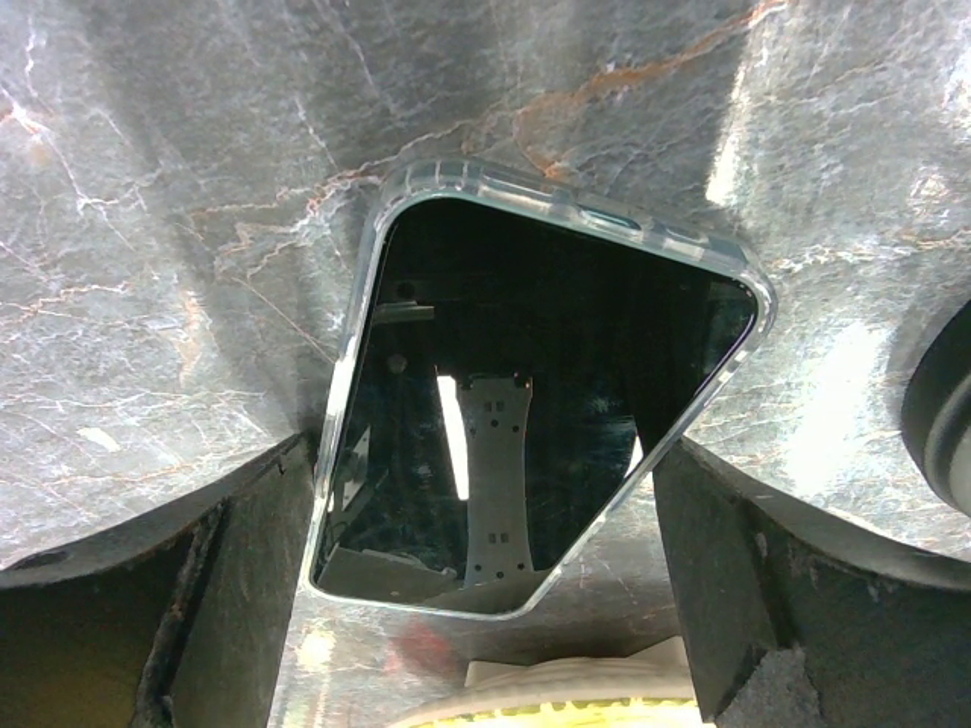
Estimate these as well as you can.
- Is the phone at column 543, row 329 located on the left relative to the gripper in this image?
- no
